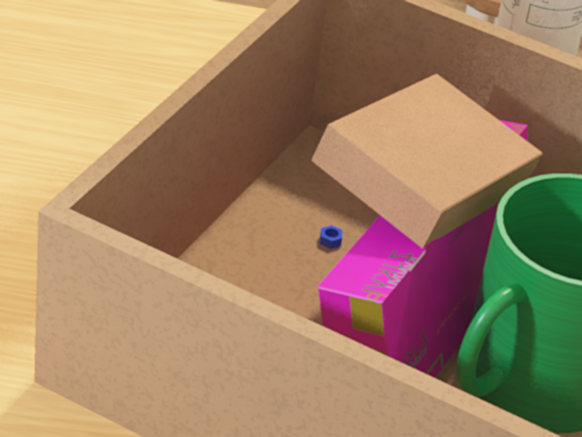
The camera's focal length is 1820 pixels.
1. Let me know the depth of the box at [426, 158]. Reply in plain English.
From the viewpoint of this photo, the box at [426, 158] is 97.4 centimeters away.
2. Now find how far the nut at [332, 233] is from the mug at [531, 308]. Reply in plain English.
The Euclidean distance from the mug at [531, 308] to the nut at [332, 233] measures 18.6 centimeters.
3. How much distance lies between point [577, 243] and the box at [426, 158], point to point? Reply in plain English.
The segment joining point [577, 243] and the box at [426, 158] has a length of 10.8 centimeters.
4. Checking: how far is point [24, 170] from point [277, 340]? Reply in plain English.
The distance separating point [24, 170] and point [277, 340] is roughly 30.8 centimeters.
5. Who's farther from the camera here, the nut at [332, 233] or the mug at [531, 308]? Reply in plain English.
Of the nut at [332, 233] and the mug at [531, 308], the one farther from the camera is the nut.
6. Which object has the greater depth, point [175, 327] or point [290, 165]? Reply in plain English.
In this photo, of point [175, 327] and point [290, 165], the more distant one is point [290, 165].
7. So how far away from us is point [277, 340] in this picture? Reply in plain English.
Point [277, 340] is at a depth of 86.8 centimeters.
